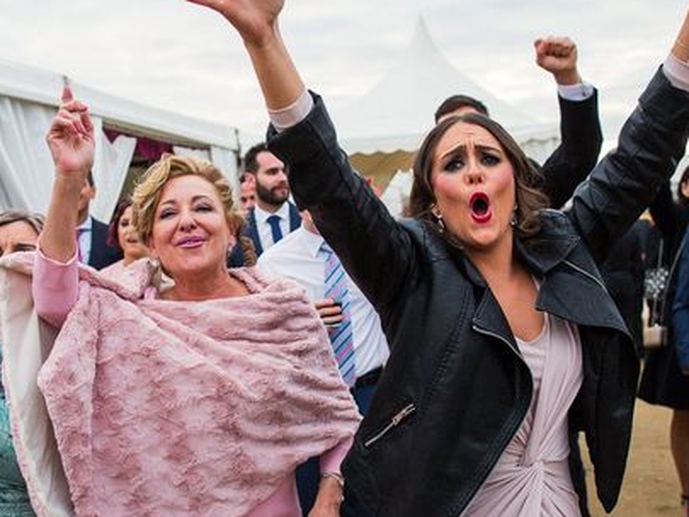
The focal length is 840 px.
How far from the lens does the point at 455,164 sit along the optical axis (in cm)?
191

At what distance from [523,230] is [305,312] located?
2.10ft

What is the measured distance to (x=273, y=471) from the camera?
2.11 m

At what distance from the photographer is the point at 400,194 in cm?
1283

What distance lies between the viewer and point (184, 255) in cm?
215

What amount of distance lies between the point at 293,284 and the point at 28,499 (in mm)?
885

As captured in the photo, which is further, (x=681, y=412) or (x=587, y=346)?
(x=681, y=412)

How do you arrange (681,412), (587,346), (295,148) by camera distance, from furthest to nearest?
(681,412), (587,346), (295,148)

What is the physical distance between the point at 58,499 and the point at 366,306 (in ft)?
6.27

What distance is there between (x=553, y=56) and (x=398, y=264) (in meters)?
0.78

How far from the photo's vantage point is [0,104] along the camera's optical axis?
682 cm

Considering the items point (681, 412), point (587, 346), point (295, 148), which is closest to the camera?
point (295, 148)

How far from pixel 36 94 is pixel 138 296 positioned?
218 inches

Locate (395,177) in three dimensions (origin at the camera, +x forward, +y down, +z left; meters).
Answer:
(14.07, -1.34, -0.84)

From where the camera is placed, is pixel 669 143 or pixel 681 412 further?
pixel 681 412

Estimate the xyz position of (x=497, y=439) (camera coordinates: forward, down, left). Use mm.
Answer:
(1725, 371, -312)

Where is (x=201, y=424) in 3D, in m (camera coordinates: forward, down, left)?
(2.02, 0.41, 0.35)

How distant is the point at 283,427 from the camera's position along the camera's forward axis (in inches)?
85.2

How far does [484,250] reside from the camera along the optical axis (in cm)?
196

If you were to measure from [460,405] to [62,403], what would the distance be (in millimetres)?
880

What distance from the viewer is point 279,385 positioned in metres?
2.13

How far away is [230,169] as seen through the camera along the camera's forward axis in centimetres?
1103
